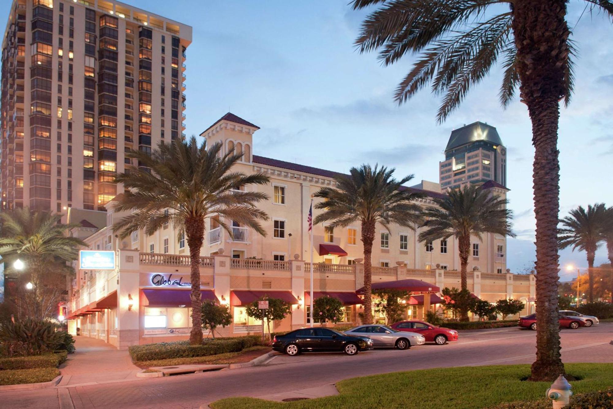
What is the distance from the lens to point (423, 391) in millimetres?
12859

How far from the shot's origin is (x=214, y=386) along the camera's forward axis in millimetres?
17719

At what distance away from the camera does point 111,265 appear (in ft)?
115

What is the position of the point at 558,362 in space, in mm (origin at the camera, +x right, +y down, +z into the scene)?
(5758, 3603, 12930)

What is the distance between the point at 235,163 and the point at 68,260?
32.1 metres

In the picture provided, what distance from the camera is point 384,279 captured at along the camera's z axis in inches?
1933

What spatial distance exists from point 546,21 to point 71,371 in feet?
71.1

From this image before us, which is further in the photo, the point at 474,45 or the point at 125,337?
the point at 125,337

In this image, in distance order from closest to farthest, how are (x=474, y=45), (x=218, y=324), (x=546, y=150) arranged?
(x=546, y=150), (x=474, y=45), (x=218, y=324)

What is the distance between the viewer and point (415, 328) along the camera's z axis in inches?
1353

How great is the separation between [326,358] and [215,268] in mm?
14098

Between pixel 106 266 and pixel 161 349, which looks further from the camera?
pixel 106 266

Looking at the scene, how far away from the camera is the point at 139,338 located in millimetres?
34719

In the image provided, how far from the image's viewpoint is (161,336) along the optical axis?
117ft

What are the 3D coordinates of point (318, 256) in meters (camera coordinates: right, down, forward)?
(1.09, 4.55, 49.69)

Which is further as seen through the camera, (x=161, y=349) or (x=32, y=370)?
(x=161, y=349)

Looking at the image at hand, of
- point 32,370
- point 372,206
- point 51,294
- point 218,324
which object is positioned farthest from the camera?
point 51,294

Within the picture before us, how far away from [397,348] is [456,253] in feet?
107

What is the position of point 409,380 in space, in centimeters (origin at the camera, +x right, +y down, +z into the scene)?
(266, 452, 1457)

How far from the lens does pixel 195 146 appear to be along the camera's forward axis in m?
29.7

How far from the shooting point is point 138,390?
58.0ft

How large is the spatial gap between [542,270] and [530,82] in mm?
4424

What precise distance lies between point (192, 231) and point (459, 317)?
28.8 meters
